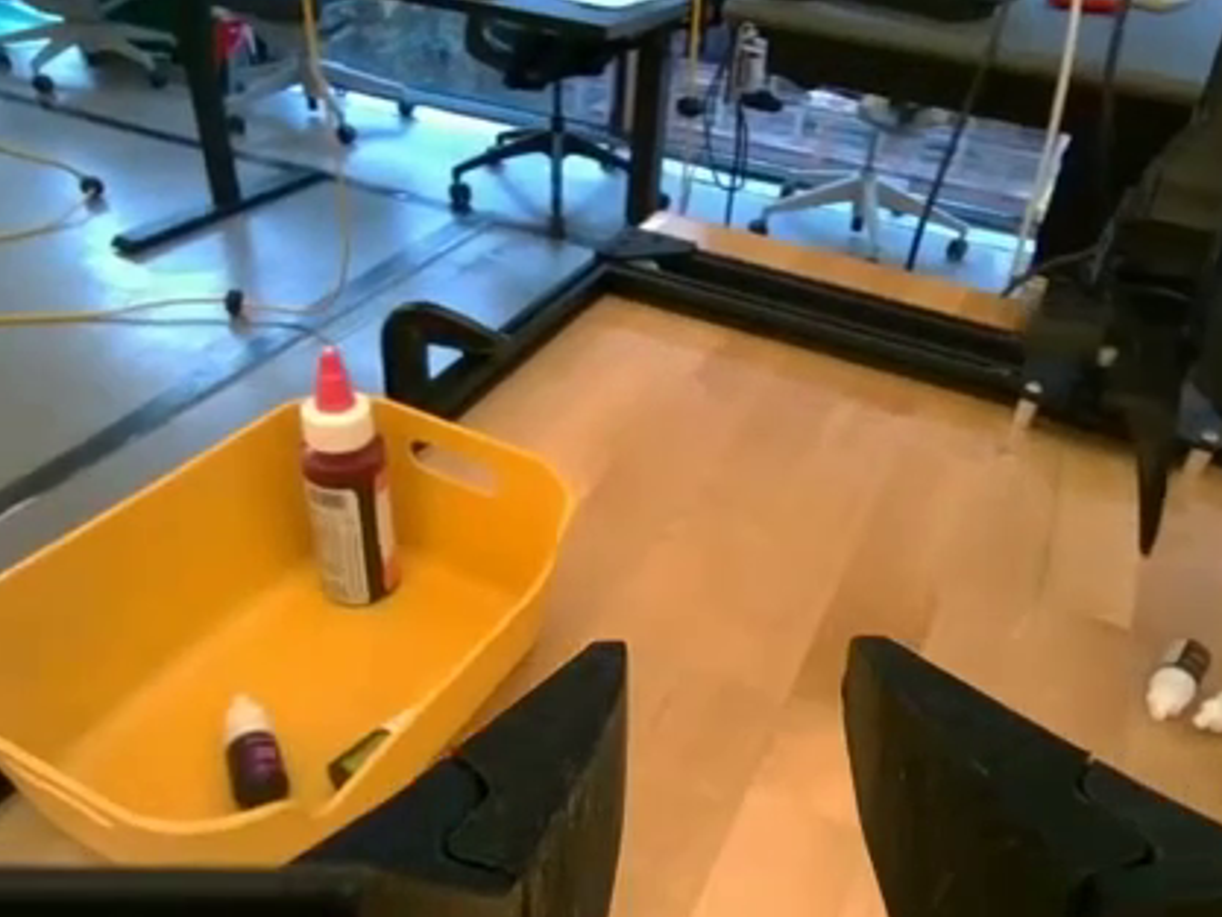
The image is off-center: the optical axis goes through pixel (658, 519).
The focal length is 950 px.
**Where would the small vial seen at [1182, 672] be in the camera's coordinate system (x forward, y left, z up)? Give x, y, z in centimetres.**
(42.4, -23.6, -7.0)

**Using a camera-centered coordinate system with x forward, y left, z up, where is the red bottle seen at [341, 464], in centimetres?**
(38.8, 13.0, 2.2)

